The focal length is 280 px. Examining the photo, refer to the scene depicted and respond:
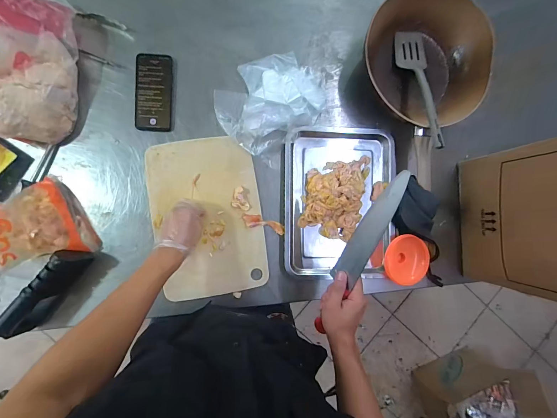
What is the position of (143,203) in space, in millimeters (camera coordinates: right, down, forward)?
(-300, -13, 619)

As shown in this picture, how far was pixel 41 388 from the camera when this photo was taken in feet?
0.965

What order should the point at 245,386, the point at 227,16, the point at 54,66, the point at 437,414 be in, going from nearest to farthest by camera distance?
the point at 245,386 < the point at 54,66 < the point at 227,16 < the point at 437,414

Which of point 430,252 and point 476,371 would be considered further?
point 476,371

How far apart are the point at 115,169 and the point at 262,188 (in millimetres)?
328

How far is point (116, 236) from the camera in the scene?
1.990ft

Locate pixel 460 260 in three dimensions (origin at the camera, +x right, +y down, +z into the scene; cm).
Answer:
(44.2, 12.4, 67.4)

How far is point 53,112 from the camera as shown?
0.546 metres

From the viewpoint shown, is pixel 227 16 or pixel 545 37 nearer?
pixel 227 16

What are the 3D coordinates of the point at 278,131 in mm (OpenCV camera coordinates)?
(1, -179, 643)

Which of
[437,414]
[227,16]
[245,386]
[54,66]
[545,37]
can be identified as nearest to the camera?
[245,386]

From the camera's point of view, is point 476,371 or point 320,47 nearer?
point 320,47

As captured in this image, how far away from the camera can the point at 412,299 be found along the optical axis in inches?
58.25

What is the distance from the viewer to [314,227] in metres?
0.659

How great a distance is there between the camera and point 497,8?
2.666ft

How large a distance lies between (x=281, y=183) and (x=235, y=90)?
24.3 cm

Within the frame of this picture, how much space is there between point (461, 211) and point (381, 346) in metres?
1.090

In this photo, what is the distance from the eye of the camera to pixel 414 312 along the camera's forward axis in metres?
1.489

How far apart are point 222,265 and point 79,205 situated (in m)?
0.336

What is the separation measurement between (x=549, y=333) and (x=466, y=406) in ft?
3.089

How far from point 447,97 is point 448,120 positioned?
6.7 centimetres

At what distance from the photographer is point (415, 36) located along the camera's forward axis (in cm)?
68.4

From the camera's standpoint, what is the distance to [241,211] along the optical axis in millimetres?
633
